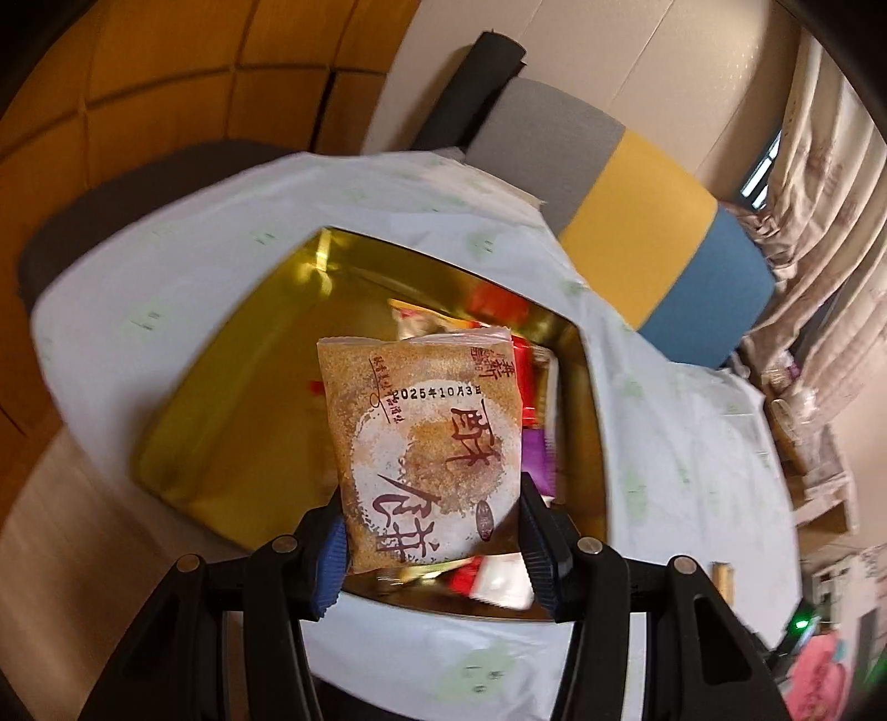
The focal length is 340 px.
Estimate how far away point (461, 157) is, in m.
0.85
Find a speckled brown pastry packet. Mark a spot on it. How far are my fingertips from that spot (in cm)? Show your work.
Where the fingertips would meet: at (435, 476), depth ~ 13.1 cm
Speckled brown pastry packet: at (423, 414), depth ~ 10.1 cm
Ahead = object depth - fingertip depth = 10.1 - 13.1 = -3.0 cm
Right of the fingertips ~ -0.3 cm
Down from the fingertips ~ -2.7 cm
Total distance = sqrt(ahead**2 + right**2 + down**2) = sqrt((-3.0)**2 + (-0.3)**2 + (-2.7)**2) = 4.0 cm
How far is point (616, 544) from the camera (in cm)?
24.5
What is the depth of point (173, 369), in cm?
20.3
